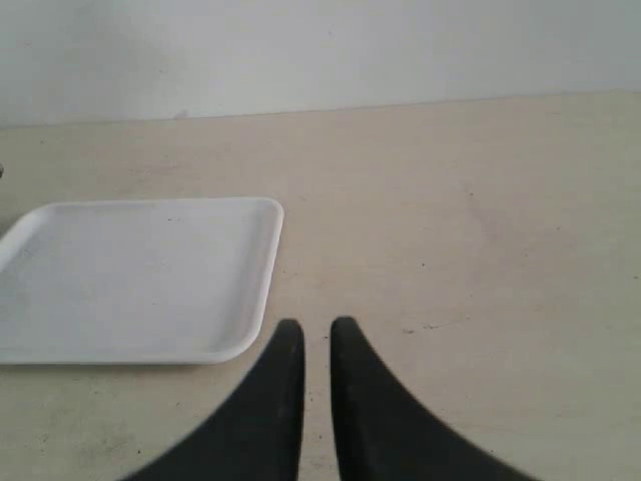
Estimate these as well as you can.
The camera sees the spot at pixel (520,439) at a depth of 27.1 centimetres.
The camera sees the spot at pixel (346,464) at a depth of 9.9 centimetres.
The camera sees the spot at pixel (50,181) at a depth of 55.4 centimetres.
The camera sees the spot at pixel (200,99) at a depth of 65.0 centimetres.
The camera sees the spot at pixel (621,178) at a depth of 46.4 centimetres.
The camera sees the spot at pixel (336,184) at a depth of 50.0 centimetres.
